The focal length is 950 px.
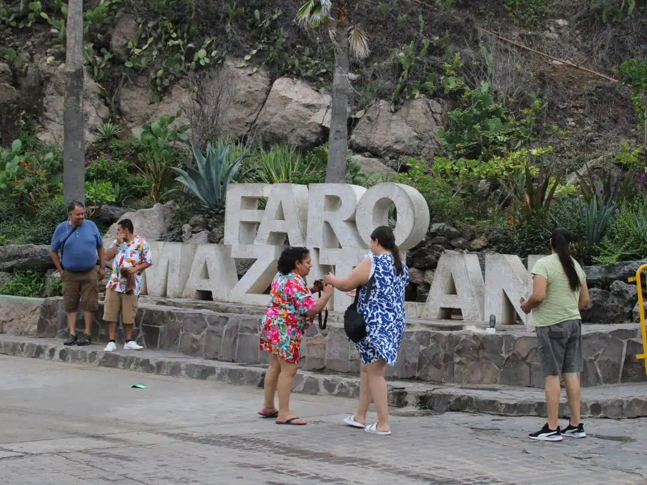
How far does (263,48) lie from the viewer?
24244 mm

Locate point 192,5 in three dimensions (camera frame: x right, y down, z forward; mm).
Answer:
(-3393, -6137, 24520)

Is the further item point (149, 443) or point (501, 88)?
point (501, 88)

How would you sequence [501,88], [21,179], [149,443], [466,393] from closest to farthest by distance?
[149,443] < [466,393] < [21,179] < [501,88]

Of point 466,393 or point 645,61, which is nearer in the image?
point 466,393

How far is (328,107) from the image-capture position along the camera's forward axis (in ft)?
75.3

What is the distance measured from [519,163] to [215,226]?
223 inches

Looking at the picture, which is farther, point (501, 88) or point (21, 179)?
point (501, 88)

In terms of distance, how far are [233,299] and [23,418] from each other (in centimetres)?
524

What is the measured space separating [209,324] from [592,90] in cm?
1534

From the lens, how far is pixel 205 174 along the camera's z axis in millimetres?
16137

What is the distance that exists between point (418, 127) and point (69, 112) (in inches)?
337

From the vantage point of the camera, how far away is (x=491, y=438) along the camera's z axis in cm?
792

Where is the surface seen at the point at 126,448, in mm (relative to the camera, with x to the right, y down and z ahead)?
(-1482, 1555, 7122)

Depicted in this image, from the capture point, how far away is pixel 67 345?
12707mm

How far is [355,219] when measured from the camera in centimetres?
1229

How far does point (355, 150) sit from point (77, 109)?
7.27m

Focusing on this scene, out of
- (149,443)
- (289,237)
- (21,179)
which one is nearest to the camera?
(149,443)

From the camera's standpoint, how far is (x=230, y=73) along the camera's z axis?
2373 centimetres

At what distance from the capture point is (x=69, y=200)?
16635 mm

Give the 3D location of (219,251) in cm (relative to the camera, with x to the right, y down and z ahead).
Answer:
(-149, 12, 1362)

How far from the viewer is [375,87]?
22946mm

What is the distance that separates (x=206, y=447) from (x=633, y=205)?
884 centimetres
